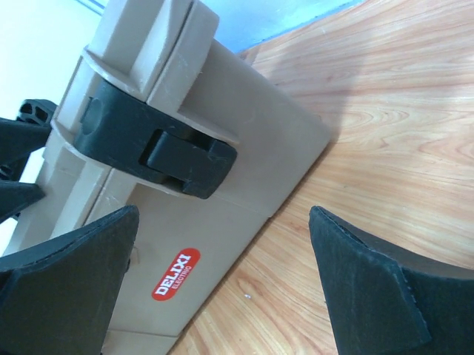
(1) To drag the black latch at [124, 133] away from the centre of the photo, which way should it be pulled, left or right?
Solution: left
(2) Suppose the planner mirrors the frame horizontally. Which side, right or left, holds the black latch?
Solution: right
